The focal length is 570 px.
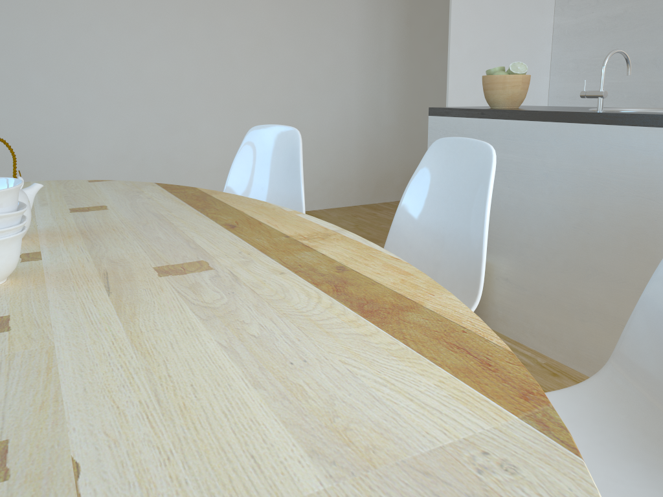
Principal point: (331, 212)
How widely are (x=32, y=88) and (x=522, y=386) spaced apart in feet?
13.5

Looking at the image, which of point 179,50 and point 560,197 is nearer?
point 560,197

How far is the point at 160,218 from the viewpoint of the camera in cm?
138

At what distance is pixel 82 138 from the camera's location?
410 cm

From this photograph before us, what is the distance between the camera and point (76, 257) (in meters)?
1.05

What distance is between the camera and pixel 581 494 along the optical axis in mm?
425

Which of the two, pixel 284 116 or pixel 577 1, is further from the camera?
pixel 284 116

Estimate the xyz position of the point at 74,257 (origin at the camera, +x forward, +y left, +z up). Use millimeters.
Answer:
(1049, 471, -83)

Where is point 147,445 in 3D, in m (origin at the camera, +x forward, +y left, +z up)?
(0.49, 0.16, -0.20)

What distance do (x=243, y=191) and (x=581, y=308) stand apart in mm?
1348

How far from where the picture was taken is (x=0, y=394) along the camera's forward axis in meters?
0.57

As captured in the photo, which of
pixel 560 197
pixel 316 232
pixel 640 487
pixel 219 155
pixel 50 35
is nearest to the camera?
pixel 640 487

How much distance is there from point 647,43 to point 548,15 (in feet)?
2.60

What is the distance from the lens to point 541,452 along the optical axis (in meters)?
0.48

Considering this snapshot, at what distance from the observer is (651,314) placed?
3.32ft

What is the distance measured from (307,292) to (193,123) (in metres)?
3.83

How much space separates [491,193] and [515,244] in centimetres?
102

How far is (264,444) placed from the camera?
488 millimetres

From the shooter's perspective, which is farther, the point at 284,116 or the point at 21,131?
the point at 284,116

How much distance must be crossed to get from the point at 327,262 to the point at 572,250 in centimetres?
140

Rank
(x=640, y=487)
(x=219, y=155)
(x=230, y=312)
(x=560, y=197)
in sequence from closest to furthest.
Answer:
(x=230, y=312) → (x=640, y=487) → (x=560, y=197) → (x=219, y=155)

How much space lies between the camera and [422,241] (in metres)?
1.63

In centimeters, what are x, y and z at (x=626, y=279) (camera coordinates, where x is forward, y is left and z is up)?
(192, -99, -23)
